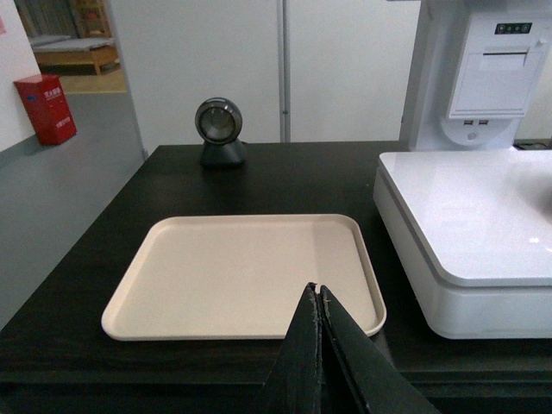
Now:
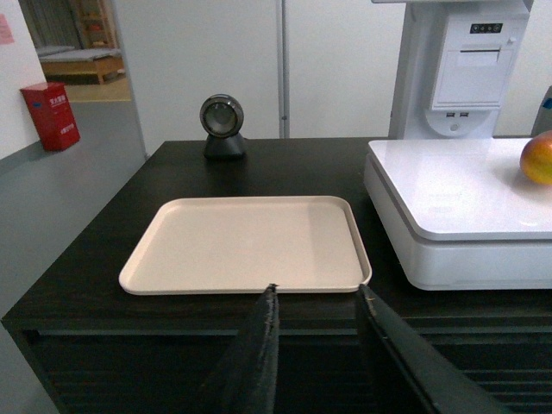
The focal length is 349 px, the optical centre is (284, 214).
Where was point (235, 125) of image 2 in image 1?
[233, 131]
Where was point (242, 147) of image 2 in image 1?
[241, 154]
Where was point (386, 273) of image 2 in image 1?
[402, 312]
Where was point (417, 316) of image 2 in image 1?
[438, 369]
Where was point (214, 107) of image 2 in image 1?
[210, 112]
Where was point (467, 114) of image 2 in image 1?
[486, 122]
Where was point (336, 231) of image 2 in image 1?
[344, 258]
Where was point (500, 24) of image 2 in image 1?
[529, 24]
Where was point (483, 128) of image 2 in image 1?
[503, 136]
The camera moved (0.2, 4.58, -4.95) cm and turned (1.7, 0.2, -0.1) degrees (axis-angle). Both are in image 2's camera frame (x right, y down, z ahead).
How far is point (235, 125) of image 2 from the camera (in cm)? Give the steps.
Match in image 1: (233, 131)
Lens distortion: small
Without the rotation = (233, 131) rotated by (-1.7, -0.2, 0.1) degrees = (232, 142)
Shift in y = 142 − 125 = 17 px
Pixels from centre = 142 − 214 = -72 px
Depth = (focal length × move down − pixels from centre × move ahead) ÷ shift = (349 × 4.58 − (-72) × (-4.95)) ÷ 17 = (1598.42 − 356.4) ÷ 17 = 1242.02 ÷ 17 = 73.1 cm
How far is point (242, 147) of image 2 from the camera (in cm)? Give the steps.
Match in image 1: (241, 154)
Lens distortion: small
Without the rotation = (241, 154) rotated by (-1.7, -0.2, 0.1) degrees = (240, 165)
Shift in y = 165 − 147 = 18 px
Pixels from centre = 165 − 214 = -49 px
Depth = (focal length × move down − pixels from centre × move ahead) ÷ shift = (349 × 4.58 − (-49) × (-4.95)) ÷ 18 = (1598.42 − 242.55) ÷ 18 = 1355.87 ÷ 18 = 75.3 cm
